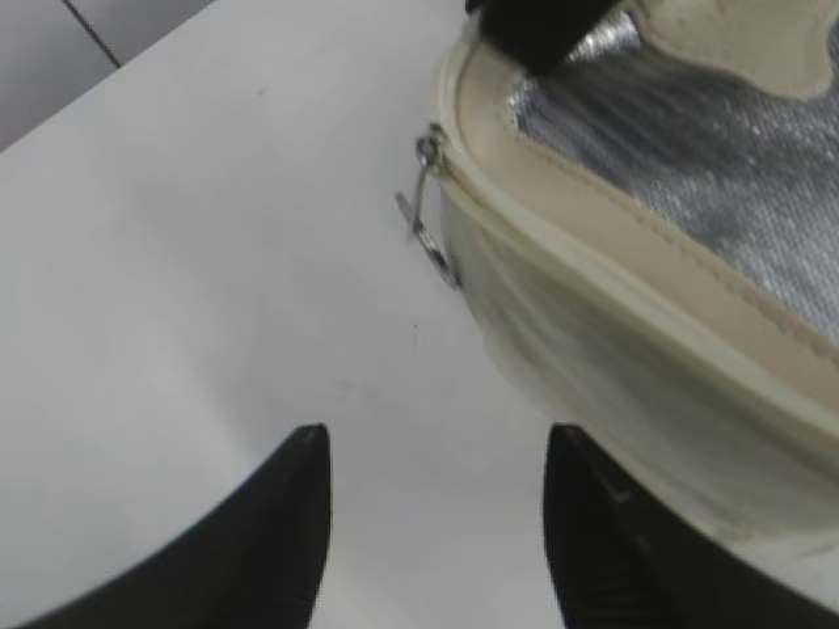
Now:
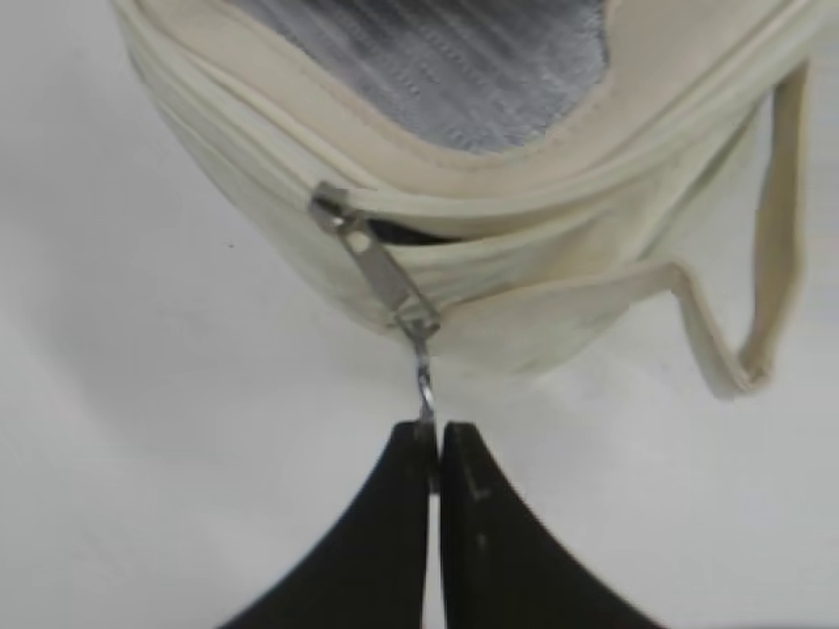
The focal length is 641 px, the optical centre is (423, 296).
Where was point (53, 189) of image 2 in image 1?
[241, 247]
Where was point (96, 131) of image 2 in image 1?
[287, 194]
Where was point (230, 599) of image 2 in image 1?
out of view
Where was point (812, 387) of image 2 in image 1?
out of view
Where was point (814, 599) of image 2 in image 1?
out of view
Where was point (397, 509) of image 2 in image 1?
on the gripper
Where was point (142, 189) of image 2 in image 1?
[330, 262]
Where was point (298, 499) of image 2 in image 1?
out of view
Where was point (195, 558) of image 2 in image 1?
out of view
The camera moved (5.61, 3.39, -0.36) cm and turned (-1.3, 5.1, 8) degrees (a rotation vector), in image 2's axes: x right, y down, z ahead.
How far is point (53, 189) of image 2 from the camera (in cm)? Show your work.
In image 1: (241, 247)
Lens distortion: small
Without the rotation = (241, 247) rotated by (1.3, -5.1, -8) degrees = (171, 261)
Parallax in x = 171 - 53 = 118 px
Pixels from centre = 171 - 423 = -252 px
Depth = (focal length × move right - pixels from centre × move ahead) / parallax = (641 × 5.61 - (-252) × (-0.36)) / 118 = (3596.01 - 90.72) / 118 = 3505.29 / 118 = 29.7 cm
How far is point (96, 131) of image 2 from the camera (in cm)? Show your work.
In image 1: (287, 194)
Lens distortion: small
Without the rotation = (287, 194) rotated by (1.3, -5.1, -8) degrees = (211, 201)
Parallax in x = 211 - 96 = 115 px
Pixels from centre = 211 - 423 = -212 px
Depth = (focal length × move right - pixels from centre × move ahead) / parallax = (641 × 5.61 - (-212) × (-0.36)) / 115 = (3596.01 - 76.32) / 115 = 3519.69 / 115 = 30.6 cm
